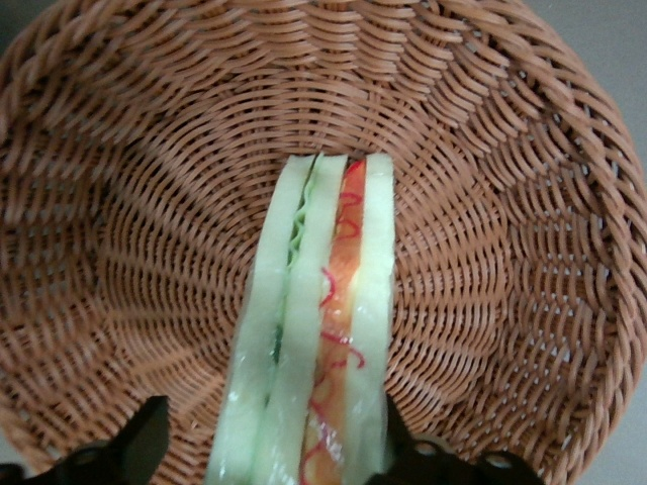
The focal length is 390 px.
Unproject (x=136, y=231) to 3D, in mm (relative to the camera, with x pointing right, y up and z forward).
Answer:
(-99, 8, 204)

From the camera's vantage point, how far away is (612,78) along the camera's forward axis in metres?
0.183

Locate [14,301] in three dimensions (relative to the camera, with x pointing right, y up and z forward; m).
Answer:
(-0.141, -0.024, 0.176)

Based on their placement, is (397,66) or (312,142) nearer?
(397,66)

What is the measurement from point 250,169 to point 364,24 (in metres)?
0.086

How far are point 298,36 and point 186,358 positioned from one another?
175 mm

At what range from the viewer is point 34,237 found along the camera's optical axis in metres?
0.179

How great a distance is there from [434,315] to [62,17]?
204 millimetres

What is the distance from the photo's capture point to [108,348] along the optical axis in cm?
20.9

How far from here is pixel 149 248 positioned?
207mm

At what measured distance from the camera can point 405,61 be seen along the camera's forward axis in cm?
16.6

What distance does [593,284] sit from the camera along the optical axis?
6.70 inches

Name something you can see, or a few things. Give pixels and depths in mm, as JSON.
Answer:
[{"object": "sandwich", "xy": [314, 333], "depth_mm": 134}]

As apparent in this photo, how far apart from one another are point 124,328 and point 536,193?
0.220m

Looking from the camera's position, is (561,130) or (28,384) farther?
(28,384)

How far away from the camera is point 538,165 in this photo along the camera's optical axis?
17.0 centimetres

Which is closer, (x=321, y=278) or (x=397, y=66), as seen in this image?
(x=321, y=278)

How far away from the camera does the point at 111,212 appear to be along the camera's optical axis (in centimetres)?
20.0
